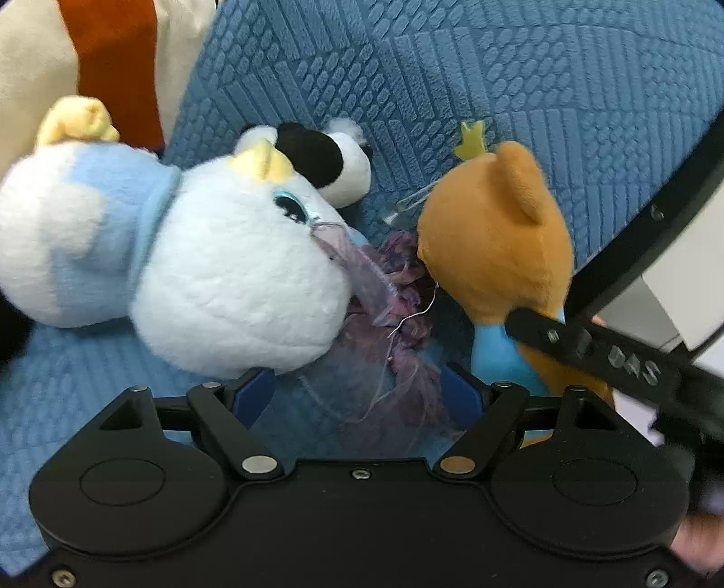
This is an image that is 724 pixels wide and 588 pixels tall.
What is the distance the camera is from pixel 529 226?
0.114m

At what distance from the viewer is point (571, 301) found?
0.217 m

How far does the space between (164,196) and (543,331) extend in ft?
0.625

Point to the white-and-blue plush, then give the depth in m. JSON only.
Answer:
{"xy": [216, 272], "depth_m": 0.106}

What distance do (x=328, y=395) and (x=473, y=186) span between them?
0.476 feet

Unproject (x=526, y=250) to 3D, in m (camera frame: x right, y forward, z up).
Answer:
(0.080, 0.117, 0.020)

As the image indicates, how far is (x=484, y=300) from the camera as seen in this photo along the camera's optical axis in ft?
0.472

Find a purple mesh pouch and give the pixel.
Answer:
(398,290)

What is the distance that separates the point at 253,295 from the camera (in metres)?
0.113

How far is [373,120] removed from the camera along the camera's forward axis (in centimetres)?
18.2

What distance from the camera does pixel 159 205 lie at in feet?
0.339

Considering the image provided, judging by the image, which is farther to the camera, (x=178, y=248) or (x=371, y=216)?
(x=371, y=216)

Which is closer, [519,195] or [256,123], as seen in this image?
[519,195]

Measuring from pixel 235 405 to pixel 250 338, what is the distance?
0.033 meters

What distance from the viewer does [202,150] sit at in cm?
19.7

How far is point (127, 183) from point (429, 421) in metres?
0.230

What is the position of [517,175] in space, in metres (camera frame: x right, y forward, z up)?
(0.072, 0.105, 0.053)

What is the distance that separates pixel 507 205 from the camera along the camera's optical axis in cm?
11.7
